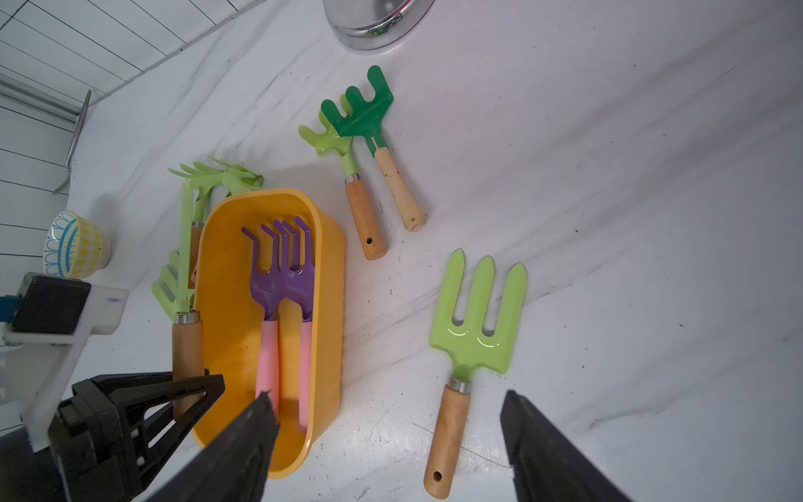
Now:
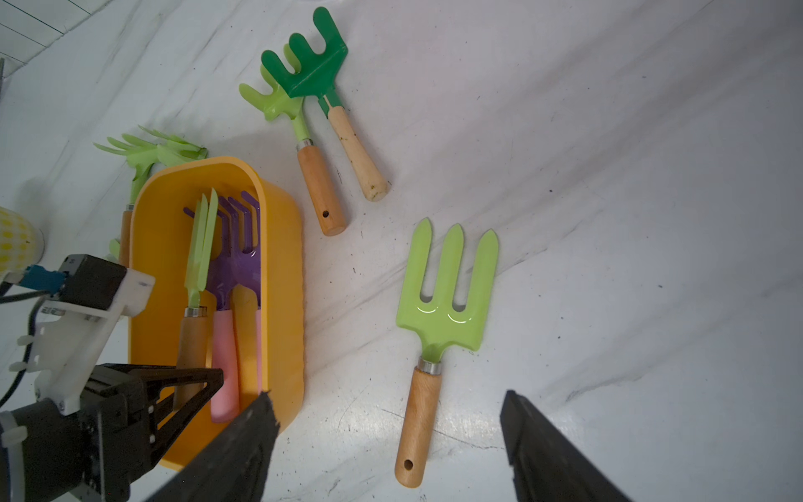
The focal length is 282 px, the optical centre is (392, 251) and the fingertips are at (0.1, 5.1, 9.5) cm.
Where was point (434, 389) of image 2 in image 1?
[463, 407]
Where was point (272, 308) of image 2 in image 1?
[320, 322]
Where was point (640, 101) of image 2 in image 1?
[659, 157]
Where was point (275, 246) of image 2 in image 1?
[325, 267]
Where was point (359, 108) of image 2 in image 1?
[401, 149]
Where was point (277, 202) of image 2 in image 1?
[327, 229]
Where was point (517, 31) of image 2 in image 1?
[547, 89]
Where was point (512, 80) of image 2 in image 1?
[541, 131]
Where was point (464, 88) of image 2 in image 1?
[498, 136]
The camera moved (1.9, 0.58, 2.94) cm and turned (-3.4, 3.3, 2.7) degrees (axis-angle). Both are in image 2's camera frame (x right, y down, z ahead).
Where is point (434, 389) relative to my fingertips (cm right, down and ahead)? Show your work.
In image 1: (463, 407)
Lens distortion: small
With the camera's turn undone = (463, 407) rotated by (3.4, -3.3, -2.7) degrees = (451, 381)
Disparity in x = 451 - 434 = 17 px
Pixels from centre = 451 - 392 = 59 px
Depth = (focal length * move right - pixels from centre * move ahead) / disparity = (282 * 1.9 - 59 * 2.94) / 17 = (535.8 - 173.46) / 17 = 362.34 / 17 = 21.3 cm
Right of the camera ≈ 3.2 cm
Down from the camera ≈ 9.8 cm
Offset = (right, down, depth) - fingertips = (3.2, 9.8, 21.3) - (0.1, 5.1, 9.5) = (3.1, 4.7, 11.8) cm
Would closing now pinch that exact spot? no
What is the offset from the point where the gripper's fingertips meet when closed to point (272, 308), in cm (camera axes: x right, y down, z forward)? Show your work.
In image 1: (320, 322)
Lens distortion: small
With the camera's turn undone = (320, 322) rotated by (3.4, -3.3, -2.7) degrees = (307, 309)
Disparity in x = 307 - 272 = 35 px
Pixels from centre = 307 - 392 = -85 px
Depth = (focal length * move right - pixels from centre * move ahead) / disparity = (282 * 1.9 - (-85) * 2.94) / 35 = (535.8 - (-249.9)) / 35 = 785.7 / 35 = 22.4 cm
Right of the camera ≈ -9.6 cm
Down from the camera ≈ 4.2 cm
Offset = (right, down, depth) - fingertips = (-9.6, 4.2, 22.4) - (0.1, 5.1, 9.5) = (-9.7, -0.9, 12.9) cm
Would closing now pinch that exact spot? no
